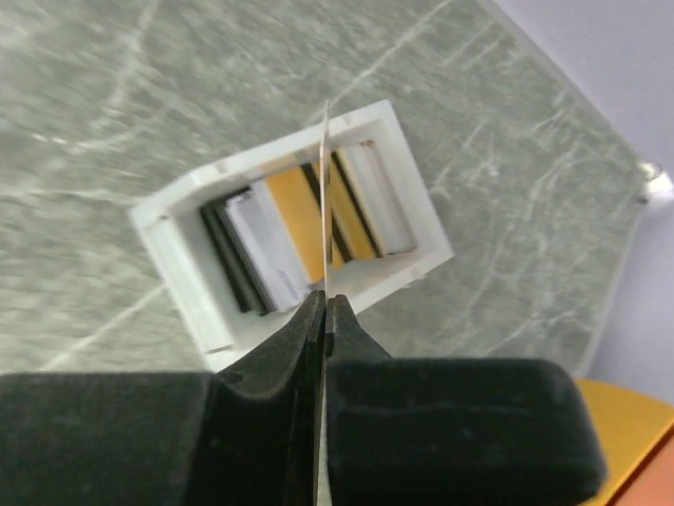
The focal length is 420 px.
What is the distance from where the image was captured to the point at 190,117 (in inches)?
12.06

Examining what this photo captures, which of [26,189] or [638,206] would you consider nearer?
[26,189]

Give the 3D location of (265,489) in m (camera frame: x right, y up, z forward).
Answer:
(-0.011, -0.032, 0.055)

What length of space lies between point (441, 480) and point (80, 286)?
0.307m

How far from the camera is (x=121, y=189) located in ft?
0.940

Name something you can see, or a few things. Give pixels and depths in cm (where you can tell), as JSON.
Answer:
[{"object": "white tray", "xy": [170, 226], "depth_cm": 25.5}, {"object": "single card", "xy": [324, 179]}]

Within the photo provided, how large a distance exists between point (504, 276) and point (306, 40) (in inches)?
11.37

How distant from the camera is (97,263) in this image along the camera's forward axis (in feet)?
0.913

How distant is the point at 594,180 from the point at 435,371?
1.748 feet

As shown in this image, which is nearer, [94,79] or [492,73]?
[94,79]

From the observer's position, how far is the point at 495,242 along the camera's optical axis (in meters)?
0.414

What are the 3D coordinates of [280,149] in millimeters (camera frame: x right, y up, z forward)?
(-39, 62, 254)

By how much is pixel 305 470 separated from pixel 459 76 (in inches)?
16.23

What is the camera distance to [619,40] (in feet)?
1.333

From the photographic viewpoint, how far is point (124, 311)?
283 mm

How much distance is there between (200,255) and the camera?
30.1cm

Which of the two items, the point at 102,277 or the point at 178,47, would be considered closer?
the point at 102,277

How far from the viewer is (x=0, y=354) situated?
10.06 inches
